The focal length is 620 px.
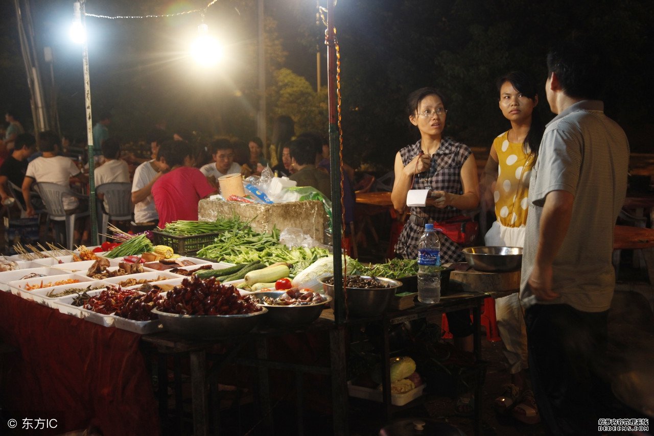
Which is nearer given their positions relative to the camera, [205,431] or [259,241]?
[205,431]

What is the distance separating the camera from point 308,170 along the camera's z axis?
6.96m

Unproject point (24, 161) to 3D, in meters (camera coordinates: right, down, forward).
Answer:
(-5.12, -0.96, 10.48)

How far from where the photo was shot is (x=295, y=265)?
4.49 metres

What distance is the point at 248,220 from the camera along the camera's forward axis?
5469 millimetres

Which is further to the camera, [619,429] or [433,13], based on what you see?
[433,13]

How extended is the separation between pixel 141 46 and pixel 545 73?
18216 millimetres

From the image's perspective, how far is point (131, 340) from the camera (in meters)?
3.15

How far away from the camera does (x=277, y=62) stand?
3148 centimetres

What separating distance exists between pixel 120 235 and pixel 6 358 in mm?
1718

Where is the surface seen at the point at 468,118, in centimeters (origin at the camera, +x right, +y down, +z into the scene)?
(320, -225, 1397)

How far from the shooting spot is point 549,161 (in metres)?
2.93

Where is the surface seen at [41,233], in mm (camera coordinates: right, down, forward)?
(-5760, 314, 12477)

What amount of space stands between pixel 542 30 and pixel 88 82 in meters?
10.2

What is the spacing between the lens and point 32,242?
33.0ft

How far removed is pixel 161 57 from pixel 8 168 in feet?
55.2

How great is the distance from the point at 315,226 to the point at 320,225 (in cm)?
6

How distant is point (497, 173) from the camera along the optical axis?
4875mm

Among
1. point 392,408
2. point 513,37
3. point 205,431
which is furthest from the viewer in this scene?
point 513,37

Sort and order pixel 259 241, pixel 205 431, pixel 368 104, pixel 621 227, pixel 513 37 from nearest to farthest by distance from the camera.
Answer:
pixel 205 431
pixel 259 241
pixel 621 227
pixel 513 37
pixel 368 104

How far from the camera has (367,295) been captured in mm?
3285

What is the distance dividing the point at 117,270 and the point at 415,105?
2.57 meters
